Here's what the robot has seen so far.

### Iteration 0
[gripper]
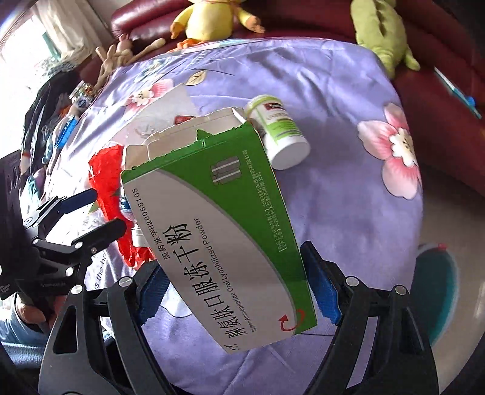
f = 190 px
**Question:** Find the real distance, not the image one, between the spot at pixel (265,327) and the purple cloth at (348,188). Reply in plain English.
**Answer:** Close to 6.8 inches.

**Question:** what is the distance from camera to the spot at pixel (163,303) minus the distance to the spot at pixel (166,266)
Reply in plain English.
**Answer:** 4.0 inches behind.

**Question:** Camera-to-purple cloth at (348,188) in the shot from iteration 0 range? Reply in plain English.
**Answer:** Around 7.5 inches.

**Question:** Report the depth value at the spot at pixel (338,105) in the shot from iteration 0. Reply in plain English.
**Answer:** 9.4 inches, roughly.


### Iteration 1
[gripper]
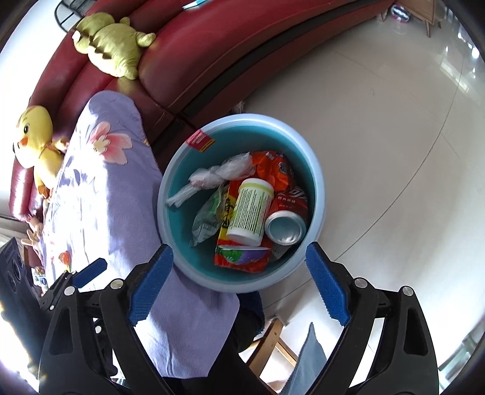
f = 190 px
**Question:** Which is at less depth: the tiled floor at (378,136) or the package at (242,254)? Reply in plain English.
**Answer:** The package sits closer.

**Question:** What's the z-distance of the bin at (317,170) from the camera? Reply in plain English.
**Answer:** Maybe 7.4 inches.

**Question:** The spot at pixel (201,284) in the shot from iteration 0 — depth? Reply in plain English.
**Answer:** Around 3.6 inches.


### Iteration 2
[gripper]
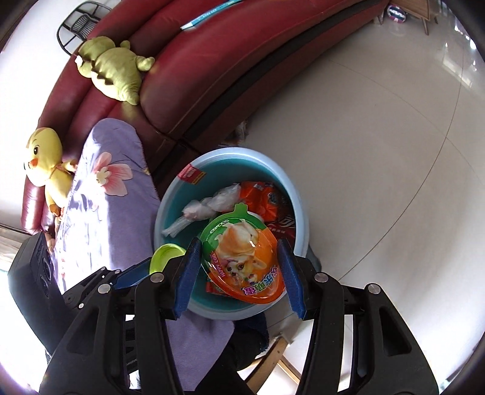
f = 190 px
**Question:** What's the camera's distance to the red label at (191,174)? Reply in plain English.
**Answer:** Roughly 11.4 inches from the viewpoint.

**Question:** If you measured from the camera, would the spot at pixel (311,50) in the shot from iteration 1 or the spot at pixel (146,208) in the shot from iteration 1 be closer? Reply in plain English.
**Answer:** The spot at pixel (146,208) in the shot from iteration 1 is nearer.

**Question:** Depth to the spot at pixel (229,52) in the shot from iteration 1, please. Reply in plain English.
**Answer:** Its depth is about 16.4 inches.

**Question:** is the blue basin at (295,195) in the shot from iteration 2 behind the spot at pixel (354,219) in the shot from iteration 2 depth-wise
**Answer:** no

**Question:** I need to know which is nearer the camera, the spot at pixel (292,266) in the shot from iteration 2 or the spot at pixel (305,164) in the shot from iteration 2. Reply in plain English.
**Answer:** The spot at pixel (292,266) in the shot from iteration 2 is closer.

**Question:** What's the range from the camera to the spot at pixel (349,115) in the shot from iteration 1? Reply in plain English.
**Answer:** The depth is 22.7 inches.

